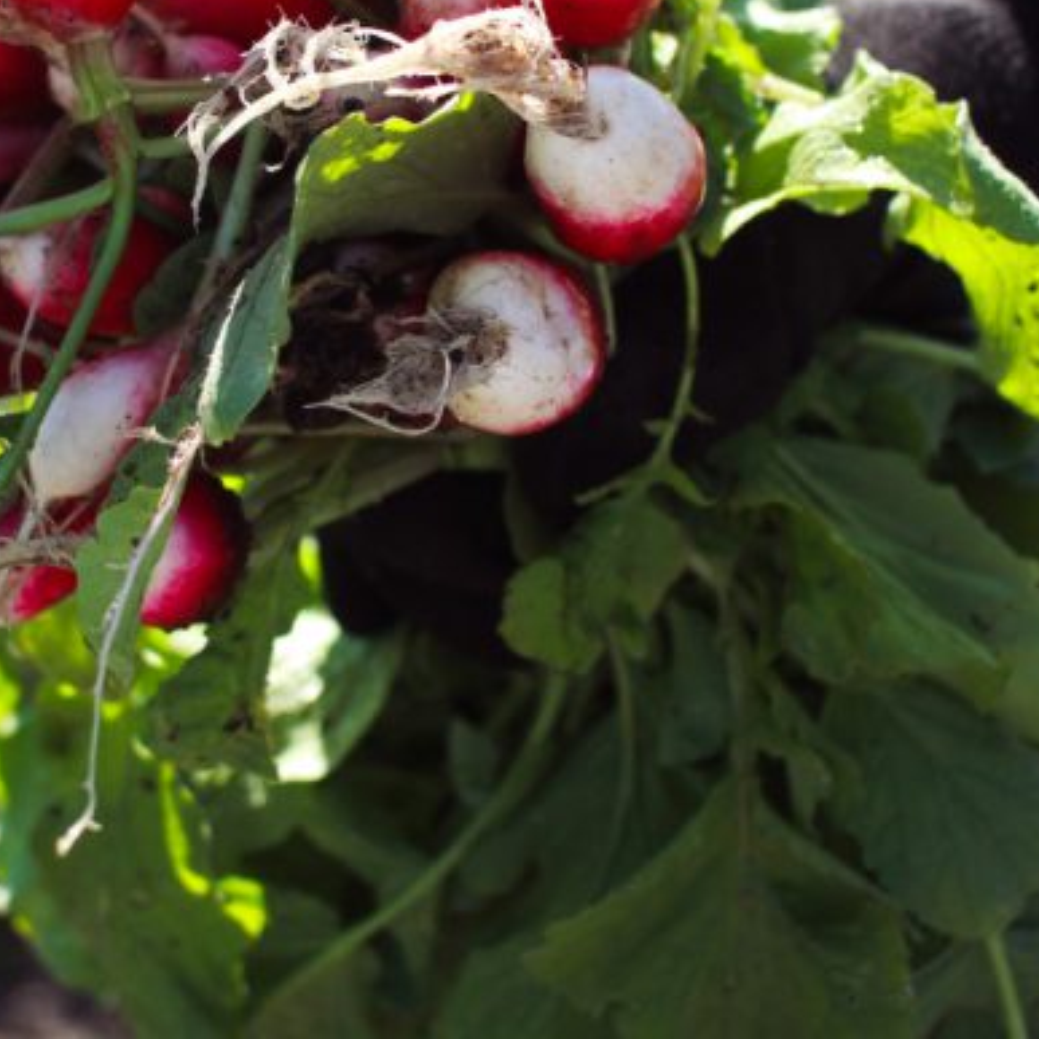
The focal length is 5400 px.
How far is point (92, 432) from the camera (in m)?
0.729
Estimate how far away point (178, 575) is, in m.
0.729
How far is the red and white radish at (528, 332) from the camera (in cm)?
72.4
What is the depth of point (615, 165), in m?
0.722
